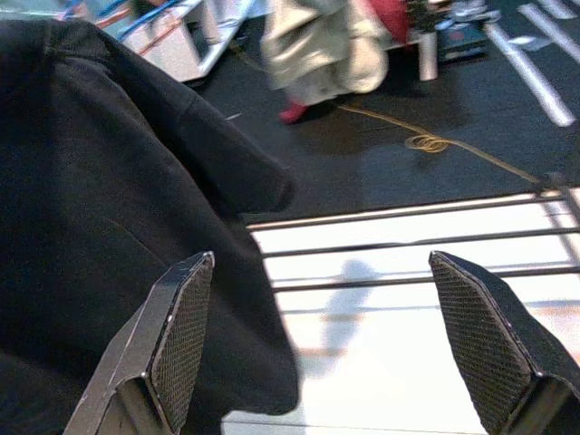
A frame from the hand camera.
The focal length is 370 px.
**Less than 580 mm from the camera: is that where the spot at pixel (327, 390) is? Write 1 for yes and 0 for no.**
0

**Less than 200 mm from the camera: is that where the spot at pixel (177, 297) is? Write 1 for yes and 0 for no.**
1

**Less than 30 mm from the camera: is that where the spot at pixel (98, 406) is? Write 1 for yes and 0 for no.**
0

**Less than 96 mm from the camera: is that where the spot at pixel (538, 391) is? Write 1 for yes and 0 for no.**
1

